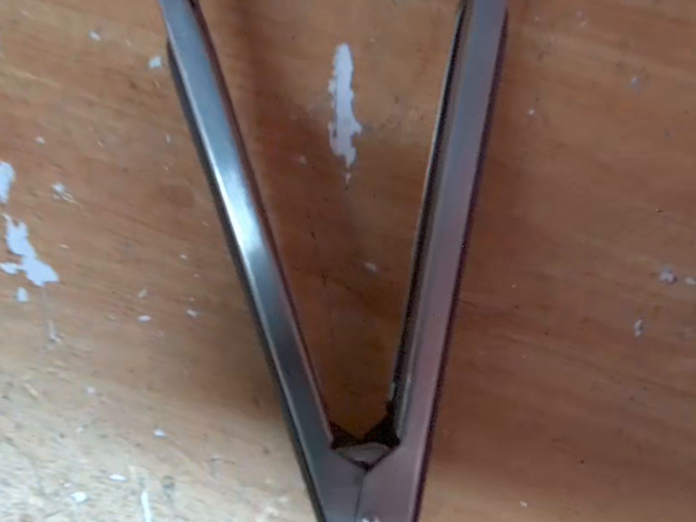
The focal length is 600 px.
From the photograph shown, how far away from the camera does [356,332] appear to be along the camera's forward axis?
0.158 meters

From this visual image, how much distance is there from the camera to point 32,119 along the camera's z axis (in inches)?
5.77

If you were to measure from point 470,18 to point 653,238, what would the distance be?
75 mm

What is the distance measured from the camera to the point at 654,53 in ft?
0.545

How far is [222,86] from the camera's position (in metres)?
0.127

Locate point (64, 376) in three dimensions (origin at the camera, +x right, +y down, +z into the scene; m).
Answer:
(-0.076, 0.029, 0.149)

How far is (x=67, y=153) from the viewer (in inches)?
5.82

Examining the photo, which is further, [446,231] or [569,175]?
[569,175]

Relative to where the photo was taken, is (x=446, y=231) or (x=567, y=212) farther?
(x=567, y=212)

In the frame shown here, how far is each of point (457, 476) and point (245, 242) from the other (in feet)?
0.271

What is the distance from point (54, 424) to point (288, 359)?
0.226ft

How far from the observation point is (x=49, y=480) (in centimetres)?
14.9

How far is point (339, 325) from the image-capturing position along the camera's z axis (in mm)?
157

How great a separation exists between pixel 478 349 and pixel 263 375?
5.6 cm

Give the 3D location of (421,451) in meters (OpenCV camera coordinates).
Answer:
(0.016, 0.041, 0.140)

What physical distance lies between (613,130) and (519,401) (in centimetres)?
6.9

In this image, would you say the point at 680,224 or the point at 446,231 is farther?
the point at 680,224

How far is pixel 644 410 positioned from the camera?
0.168 metres

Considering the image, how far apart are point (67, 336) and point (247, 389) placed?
0.049 metres

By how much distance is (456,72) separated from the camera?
136 mm

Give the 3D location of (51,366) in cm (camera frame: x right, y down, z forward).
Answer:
(-7.9, 2.6, 14.8)
